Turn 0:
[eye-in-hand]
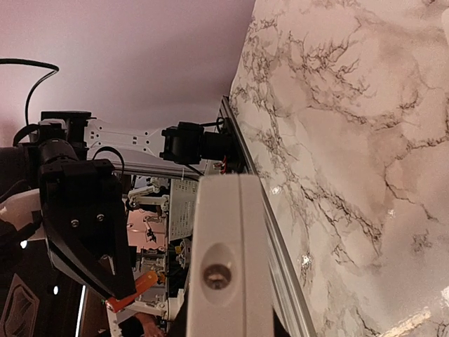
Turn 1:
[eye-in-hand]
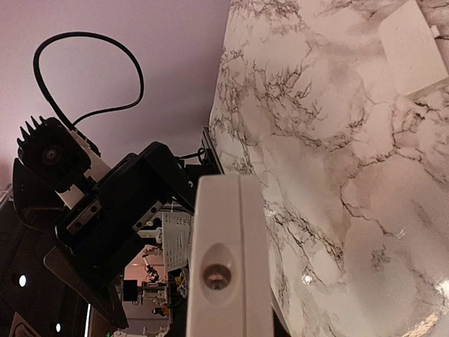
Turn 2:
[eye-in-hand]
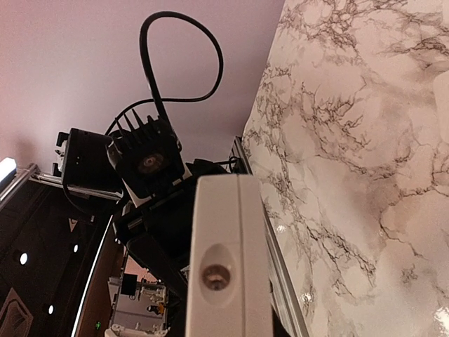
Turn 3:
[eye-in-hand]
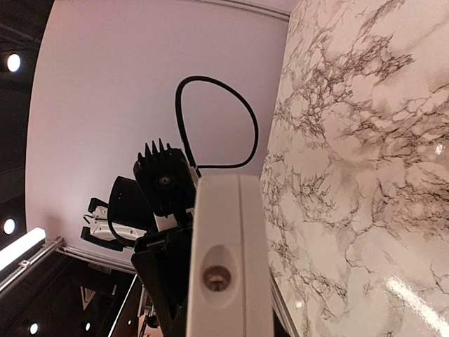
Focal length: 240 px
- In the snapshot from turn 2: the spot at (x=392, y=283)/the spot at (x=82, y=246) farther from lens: the spot at (x=82, y=246)
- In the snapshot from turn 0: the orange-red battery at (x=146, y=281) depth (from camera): 0.147 m
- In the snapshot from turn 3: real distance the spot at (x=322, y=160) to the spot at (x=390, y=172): 0.159 m
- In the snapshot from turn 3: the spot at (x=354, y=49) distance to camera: 0.290 m
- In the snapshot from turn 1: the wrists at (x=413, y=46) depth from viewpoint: 0.095 m
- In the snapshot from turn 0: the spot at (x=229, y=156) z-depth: 0.531 m
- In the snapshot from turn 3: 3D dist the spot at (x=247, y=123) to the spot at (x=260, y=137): 0.061 m
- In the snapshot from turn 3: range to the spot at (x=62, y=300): 3.125 m
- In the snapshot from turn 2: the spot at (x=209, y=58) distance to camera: 0.606 m
